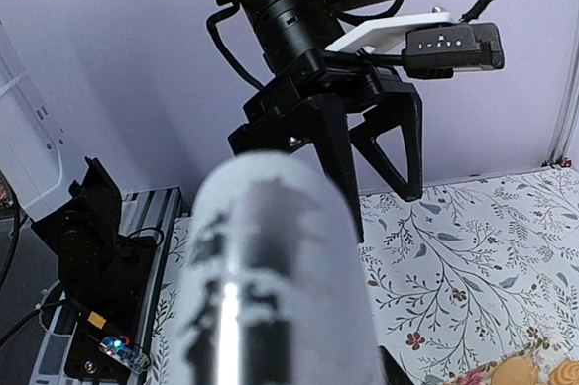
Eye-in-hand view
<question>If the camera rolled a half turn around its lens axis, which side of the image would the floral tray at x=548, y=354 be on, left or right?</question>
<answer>left</answer>
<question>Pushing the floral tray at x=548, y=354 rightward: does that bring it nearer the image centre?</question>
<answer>no</answer>
